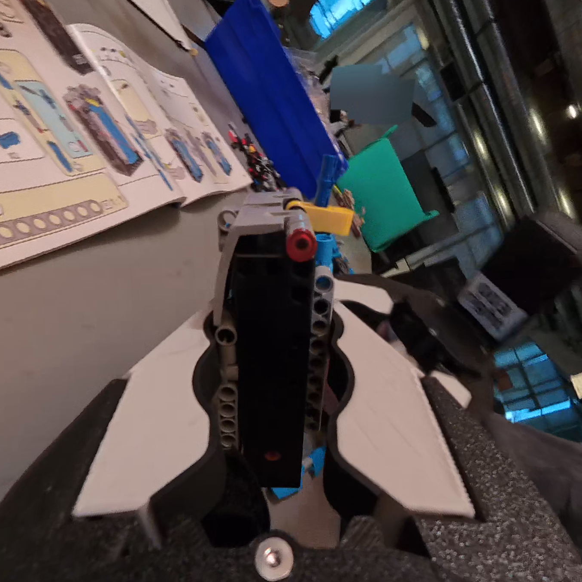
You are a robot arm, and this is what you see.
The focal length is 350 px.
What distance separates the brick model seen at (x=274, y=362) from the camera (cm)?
11.6 centimetres
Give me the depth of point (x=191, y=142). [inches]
12.7 inches
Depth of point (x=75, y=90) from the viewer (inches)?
7.7 inches
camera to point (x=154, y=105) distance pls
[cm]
28.0 centimetres
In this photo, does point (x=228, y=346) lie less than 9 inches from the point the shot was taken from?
Yes
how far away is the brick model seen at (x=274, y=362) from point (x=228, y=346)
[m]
0.017 metres
